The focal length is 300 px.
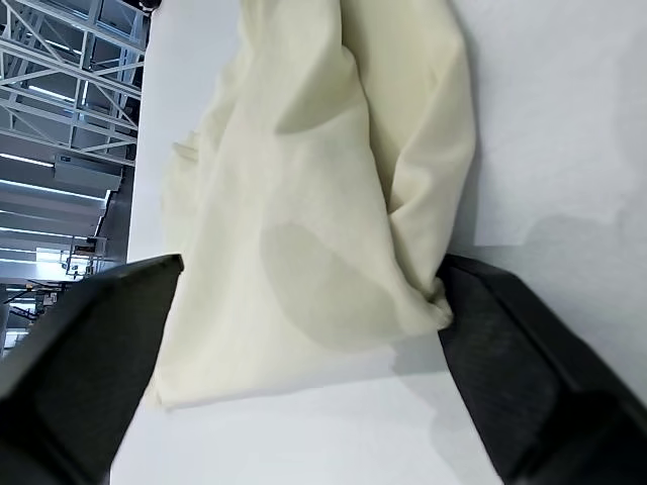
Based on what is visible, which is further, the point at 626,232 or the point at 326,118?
the point at 326,118

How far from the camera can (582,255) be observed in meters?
0.07

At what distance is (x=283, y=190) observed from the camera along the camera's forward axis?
105mm

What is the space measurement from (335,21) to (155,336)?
124 mm

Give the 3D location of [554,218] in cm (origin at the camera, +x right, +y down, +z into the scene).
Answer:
(5.6, -0.9, 7.5)

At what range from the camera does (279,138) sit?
111mm

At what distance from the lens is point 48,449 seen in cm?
4.9

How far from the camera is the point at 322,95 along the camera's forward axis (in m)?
0.11

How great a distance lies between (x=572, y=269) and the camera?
0.07m

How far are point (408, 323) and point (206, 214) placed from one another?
153 millimetres

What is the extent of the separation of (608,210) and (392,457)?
9.1 cm

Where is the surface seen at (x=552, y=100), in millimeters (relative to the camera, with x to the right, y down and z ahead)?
(57, -39, 76)

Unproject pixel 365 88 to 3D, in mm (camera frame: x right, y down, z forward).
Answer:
(14, -57, 104)

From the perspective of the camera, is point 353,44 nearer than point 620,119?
No

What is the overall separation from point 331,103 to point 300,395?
0.387 ft

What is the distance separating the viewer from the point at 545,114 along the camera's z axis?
0.08 metres

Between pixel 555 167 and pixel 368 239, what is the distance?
4.9cm

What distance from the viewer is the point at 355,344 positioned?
0.08m

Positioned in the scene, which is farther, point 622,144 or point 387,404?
point 387,404

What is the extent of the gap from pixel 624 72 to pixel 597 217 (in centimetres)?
3.3

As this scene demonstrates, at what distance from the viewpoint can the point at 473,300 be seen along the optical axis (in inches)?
2.56
